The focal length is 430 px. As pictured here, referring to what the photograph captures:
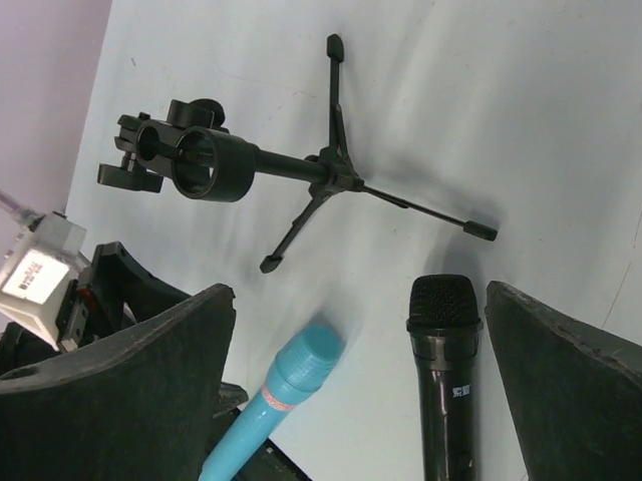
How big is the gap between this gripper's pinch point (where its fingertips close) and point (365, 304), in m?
0.204

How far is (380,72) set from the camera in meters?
0.341

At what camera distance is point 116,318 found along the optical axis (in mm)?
343

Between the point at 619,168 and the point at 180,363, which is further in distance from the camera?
the point at 619,168

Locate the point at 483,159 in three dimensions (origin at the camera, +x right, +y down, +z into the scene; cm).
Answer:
(11.2, -5.6, 29.0)

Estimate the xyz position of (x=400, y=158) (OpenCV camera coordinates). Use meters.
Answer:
(0.062, -0.063, 0.330)

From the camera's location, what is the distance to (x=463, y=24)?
0.299 metres

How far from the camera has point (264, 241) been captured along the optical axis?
0.420 metres

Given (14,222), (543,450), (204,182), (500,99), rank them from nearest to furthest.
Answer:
(543,450)
(204,182)
(500,99)
(14,222)

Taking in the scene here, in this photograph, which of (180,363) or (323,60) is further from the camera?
(323,60)

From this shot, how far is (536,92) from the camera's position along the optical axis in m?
0.269

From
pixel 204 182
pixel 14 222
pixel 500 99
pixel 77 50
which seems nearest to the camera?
pixel 204 182

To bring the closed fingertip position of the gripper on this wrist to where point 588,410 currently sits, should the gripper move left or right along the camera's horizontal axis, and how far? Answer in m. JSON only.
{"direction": "right", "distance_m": 0.039}

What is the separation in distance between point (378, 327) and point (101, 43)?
0.606 metres

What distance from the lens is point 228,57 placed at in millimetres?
453

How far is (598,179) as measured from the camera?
9.70 inches

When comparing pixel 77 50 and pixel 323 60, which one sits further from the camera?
pixel 77 50

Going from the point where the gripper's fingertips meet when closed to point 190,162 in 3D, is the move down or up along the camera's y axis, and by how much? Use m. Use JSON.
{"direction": "up", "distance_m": 0.049}

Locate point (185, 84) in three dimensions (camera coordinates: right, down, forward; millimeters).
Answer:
(-151, -175, 497)

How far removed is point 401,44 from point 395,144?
0.078 metres

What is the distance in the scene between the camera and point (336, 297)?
0.367 metres

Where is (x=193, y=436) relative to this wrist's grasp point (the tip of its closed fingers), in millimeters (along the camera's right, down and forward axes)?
(-47, 34, -32)

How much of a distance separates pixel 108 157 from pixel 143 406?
1.898 feet

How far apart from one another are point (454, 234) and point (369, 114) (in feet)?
0.399

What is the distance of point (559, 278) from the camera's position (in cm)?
25.9

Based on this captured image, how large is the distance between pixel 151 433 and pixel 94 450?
0.066ft

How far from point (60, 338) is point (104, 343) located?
0.221 meters
